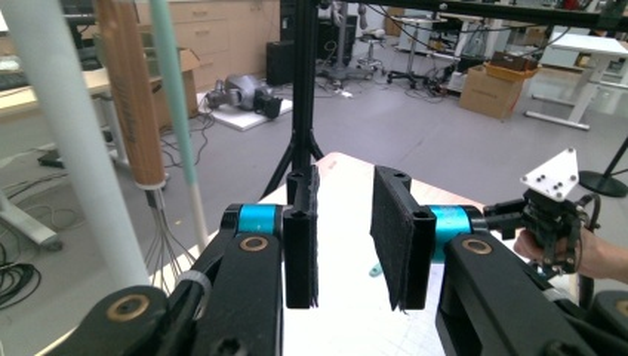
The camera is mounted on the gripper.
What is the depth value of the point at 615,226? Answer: 173 centimeters.
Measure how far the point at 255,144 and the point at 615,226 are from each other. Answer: 217 centimeters.
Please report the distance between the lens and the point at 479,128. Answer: 273 centimeters.
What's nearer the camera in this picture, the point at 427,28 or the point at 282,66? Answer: The point at 282,66.
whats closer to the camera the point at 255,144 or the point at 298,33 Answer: The point at 298,33.
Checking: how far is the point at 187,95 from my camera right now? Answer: 248 centimeters.
